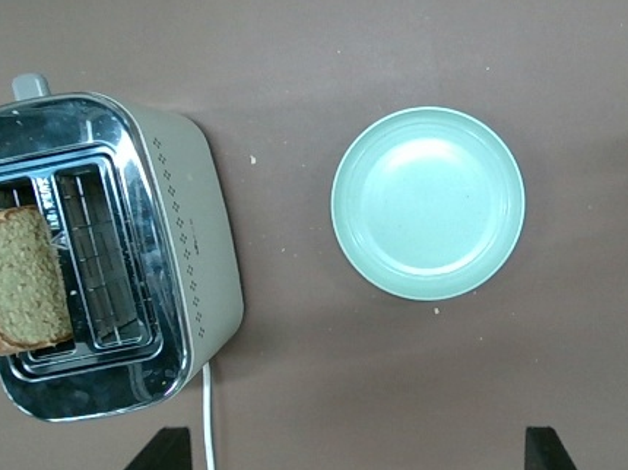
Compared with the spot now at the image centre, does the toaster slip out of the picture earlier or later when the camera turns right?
earlier
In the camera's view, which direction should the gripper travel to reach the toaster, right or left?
left
